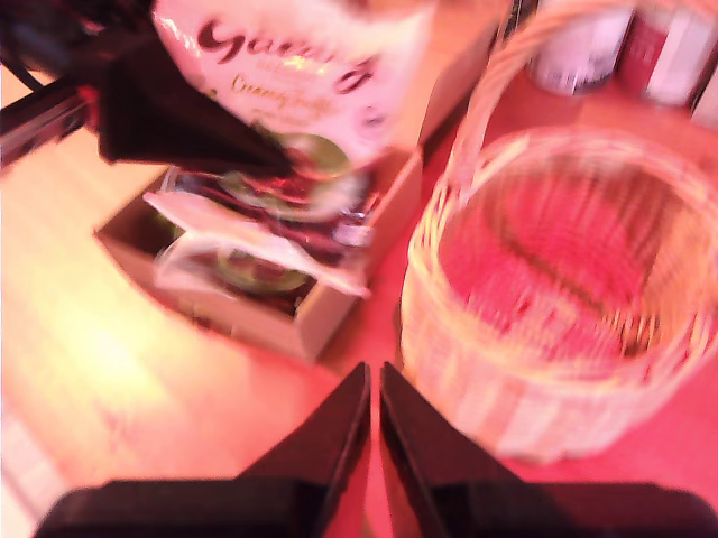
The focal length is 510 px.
**Question:** What is the distance between the camera and pixel (18, 189) (centimetres)? Roughly is fine. Just the number.
**Answer:** 54

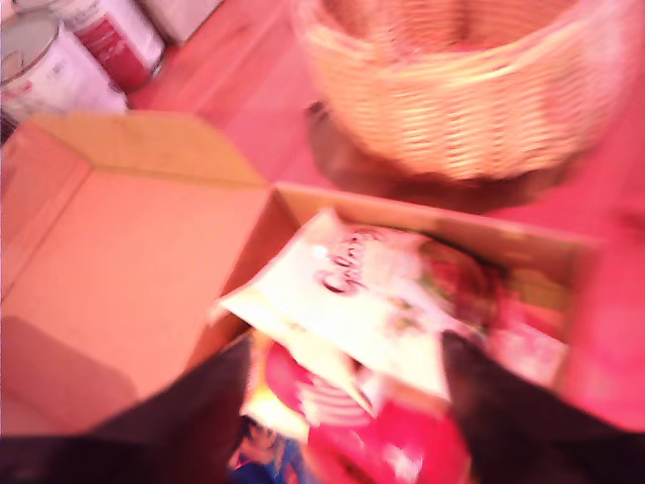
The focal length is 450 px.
**Question:** What is the distance between the camera and the white Galaxy bag at (363, 298) (centimetres)? Roughly is fine. Just the number.
**Answer:** 23

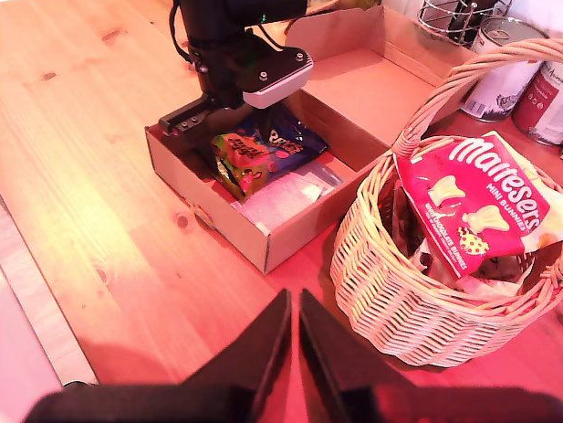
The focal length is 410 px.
**Question:** What is the distance between the camera and the red-and-white bag at (474, 204) (centimetres)? Roughly is fine. Just the number.
**Answer:** 33

